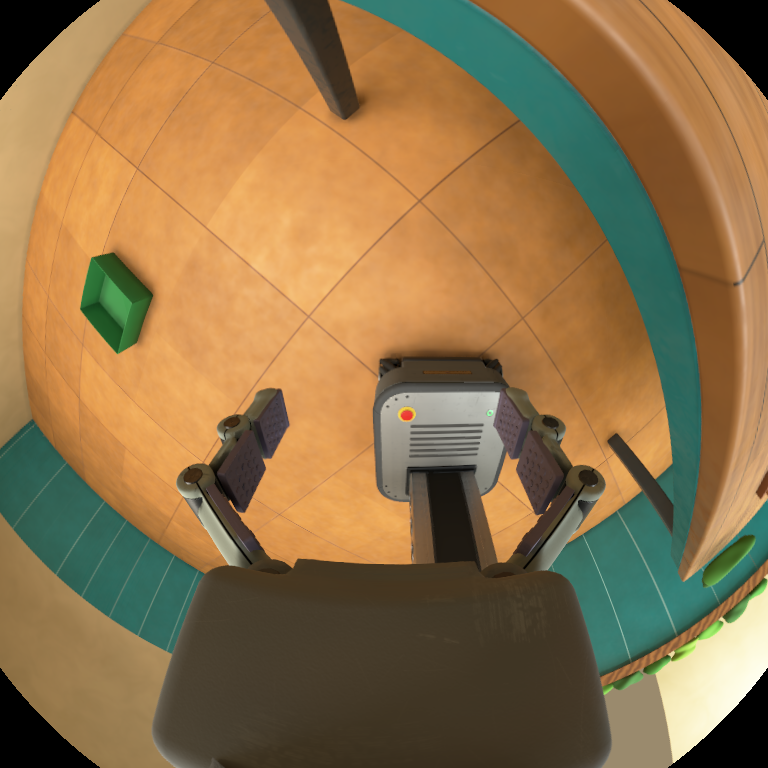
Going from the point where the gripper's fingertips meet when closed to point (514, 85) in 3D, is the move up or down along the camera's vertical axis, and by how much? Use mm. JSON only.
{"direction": "up", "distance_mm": 217}

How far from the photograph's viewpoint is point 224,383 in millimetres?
1025

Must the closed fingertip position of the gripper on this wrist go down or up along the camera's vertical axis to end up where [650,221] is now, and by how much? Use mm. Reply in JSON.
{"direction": "up", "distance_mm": 121}

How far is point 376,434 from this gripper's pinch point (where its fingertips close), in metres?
0.674

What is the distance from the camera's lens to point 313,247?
2.595 ft

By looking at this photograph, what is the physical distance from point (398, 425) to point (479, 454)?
0.274 metres

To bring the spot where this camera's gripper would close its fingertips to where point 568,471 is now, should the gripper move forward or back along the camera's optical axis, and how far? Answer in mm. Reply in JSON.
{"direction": "back", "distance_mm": 56}

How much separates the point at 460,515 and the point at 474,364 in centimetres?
43.7

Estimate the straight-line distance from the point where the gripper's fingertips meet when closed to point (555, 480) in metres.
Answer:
0.083

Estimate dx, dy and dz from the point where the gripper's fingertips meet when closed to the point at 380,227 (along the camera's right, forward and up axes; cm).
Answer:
(-1.4, 62.1, 47.1)

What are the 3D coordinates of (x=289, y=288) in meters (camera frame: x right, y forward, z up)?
(-0.302, 0.852, 0.305)

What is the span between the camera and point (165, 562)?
186.0 cm

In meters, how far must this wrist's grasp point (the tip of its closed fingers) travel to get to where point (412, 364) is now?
0.707

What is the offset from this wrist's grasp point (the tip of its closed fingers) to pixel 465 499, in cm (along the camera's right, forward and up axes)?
(22.3, 59.5, -31.0)

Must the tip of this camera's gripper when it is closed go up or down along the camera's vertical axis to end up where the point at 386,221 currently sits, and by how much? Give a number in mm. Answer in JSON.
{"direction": "up", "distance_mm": 487}

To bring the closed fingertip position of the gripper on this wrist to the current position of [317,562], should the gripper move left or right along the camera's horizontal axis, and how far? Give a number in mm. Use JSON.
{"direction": "left", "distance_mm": 17}

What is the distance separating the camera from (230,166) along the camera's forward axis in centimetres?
64.9

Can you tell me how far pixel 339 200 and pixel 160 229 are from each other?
0.698 meters

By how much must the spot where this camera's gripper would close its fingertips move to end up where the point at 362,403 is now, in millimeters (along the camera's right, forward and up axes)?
(-82, 904, -60)

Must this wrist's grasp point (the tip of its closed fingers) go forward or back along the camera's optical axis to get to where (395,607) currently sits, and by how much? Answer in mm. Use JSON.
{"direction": "back", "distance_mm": 102}
